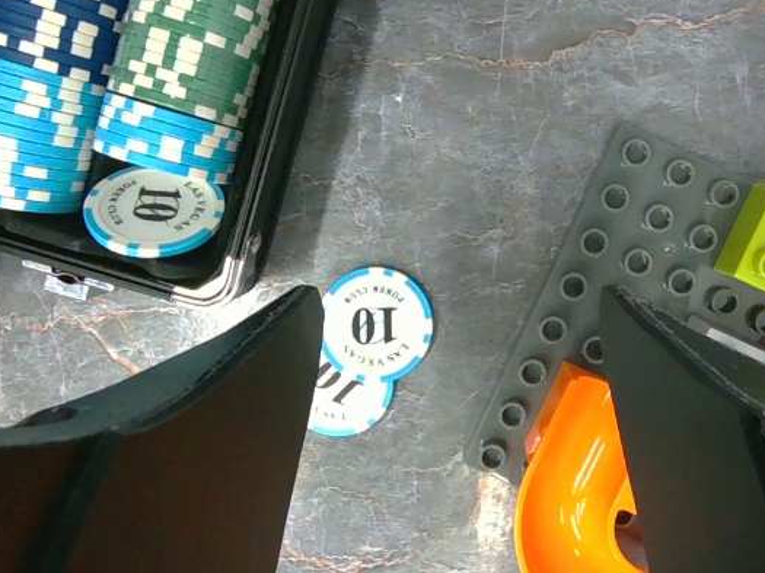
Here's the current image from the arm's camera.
lateral gap to the chip at column 376, row 303	left: 3cm
the grey baseplate horizontal side vs hand	right
the grey baseplate distance along gripper axis	6cm
